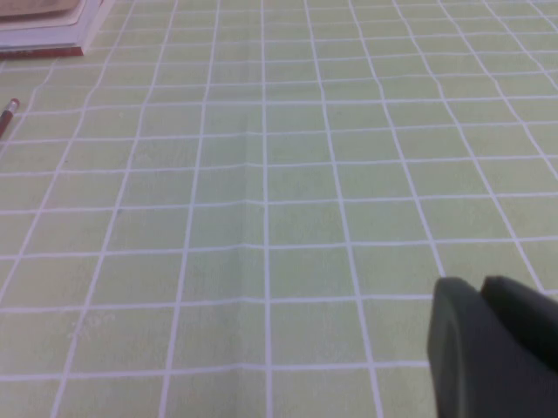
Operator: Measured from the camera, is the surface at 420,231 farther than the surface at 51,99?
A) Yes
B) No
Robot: B
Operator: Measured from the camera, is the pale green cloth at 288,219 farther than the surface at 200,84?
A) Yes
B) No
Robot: B
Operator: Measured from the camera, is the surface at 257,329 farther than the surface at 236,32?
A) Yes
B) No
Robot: B
